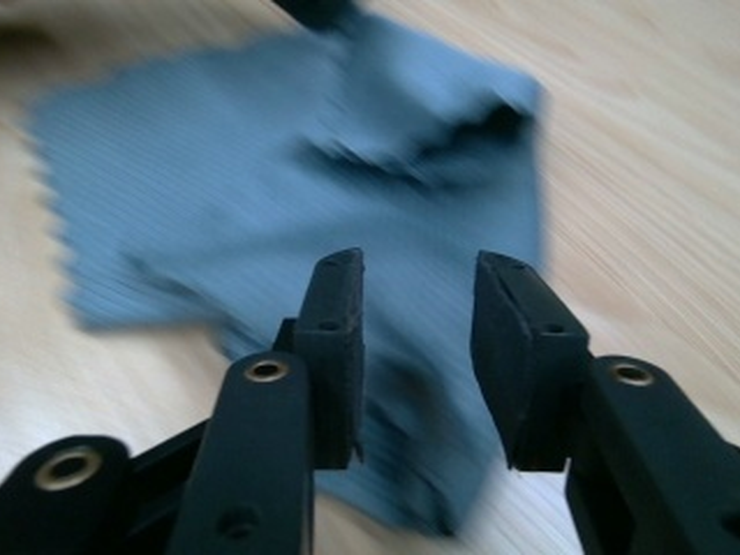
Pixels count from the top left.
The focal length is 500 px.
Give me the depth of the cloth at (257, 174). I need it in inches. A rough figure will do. 7
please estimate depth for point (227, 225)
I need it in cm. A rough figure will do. 16
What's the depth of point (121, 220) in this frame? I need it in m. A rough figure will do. 0.16
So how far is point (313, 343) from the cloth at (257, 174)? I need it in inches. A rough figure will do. 5
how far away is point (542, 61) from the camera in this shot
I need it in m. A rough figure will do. 0.23
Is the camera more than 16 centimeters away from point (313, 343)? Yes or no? No
